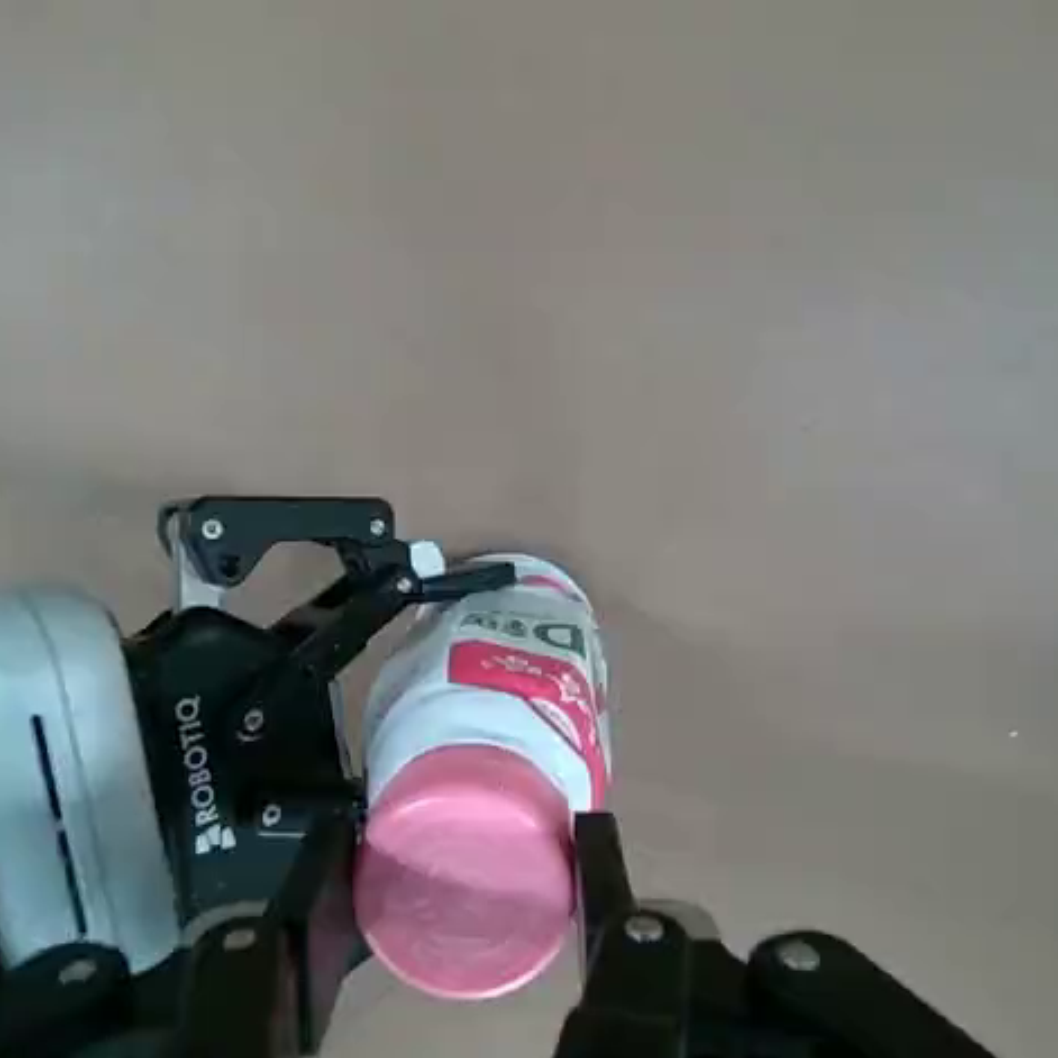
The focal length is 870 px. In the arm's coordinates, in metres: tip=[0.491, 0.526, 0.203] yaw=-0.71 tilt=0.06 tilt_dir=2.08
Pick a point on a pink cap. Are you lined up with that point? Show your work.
Pink cap: at (466, 859)
Spot straight below the gripper: (469, 847)
Offset right in the image ~ 0.000 m
Offset up in the image ~ 0.003 m
Image right, in the arm's axes = (cos(yaw), sin(yaw)) = (cos(-0.71), sin(-0.71)) = (0.758, -0.652)
Image up, in the arm's axes = (-sin(yaw), cos(yaw)) = (0.652, 0.758)
Move = offset right * image right + offset up * image up = 0.000 * (0.758, -0.652) + 0.003 * (0.652, 0.758) = (0.002, 0.002) m
New position = tip + move = (0.491, 0.526) + (0.002, 0.002) = (0.493, 0.528) m
Length of the move = sqrt(0.002**2 + 0.002**2) = 0.003 m
Lined up (within 0.02 m)? 0.003 < 0.02, so yes
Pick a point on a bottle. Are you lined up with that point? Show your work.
Bottle: at (486, 719)
Spot straight below the gripper: (469, 847)
Offset right in the image ~ 0.001 m
Offset up in the image ~ 0.018 m
Image right, in the arm's axes = (cos(yaw), sin(yaw)) = (cos(-0.71), sin(-0.71)) = (0.758, -0.652)
Image up, in the arm's axes = (-sin(yaw), cos(yaw)) = (0.652, 0.758)
Move = offset right * image right + offset up * image up = 0.001 * (0.758, -0.652) + 0.018 * (0.652, 0.758) = (0.012, 0.013) m
New position = tip + move = (0.491, 0.526) + (0.012, 0.013) = (0.503, 0.539) m
Length of the move = sqrt(0.012**2 + 0.013**2) = 0.018 m
Lined up (within 0.02 m)? 0.018 < 0.02, so yes
